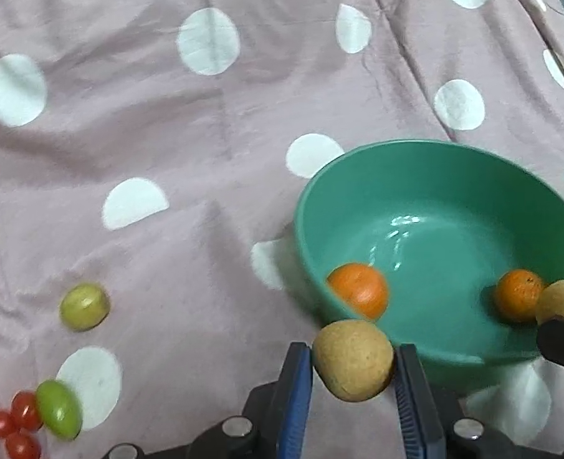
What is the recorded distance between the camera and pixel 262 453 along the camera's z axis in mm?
73

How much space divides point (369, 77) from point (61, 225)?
39.9cm

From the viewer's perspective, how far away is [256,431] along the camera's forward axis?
0.077 metres

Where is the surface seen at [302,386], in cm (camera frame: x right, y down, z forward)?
(0.5, 4.3, 9.8)

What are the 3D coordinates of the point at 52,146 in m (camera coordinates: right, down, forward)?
(-0.224, -0.081, 0.314)

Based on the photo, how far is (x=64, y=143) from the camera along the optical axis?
319mm

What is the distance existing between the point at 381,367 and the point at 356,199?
0.686ft

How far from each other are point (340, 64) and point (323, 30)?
0.051 meters

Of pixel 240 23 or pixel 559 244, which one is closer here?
pixel 559 244

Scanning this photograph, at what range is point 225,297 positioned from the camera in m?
0.283

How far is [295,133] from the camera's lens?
440mm

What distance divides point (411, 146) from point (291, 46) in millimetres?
207

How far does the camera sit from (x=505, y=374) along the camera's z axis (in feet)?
0.581

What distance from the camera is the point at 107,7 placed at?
0.291 m

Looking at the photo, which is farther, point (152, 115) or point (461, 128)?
point (461, 128)

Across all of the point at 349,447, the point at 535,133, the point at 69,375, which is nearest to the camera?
the point at 349,447

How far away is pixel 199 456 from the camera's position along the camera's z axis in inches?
2.71

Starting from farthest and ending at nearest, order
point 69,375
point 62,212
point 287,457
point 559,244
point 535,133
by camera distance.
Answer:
point 535,133 → point 62,212 → point 69,375 → point 559,244 → point 287,457

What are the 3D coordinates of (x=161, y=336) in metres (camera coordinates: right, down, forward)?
(-0.095, 0.079, 0.277)

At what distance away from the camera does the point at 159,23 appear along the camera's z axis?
32.2 cm

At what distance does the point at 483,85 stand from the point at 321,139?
22.5cm

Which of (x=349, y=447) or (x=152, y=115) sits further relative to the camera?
(x=152, y=115)

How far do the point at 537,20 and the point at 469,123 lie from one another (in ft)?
0.779
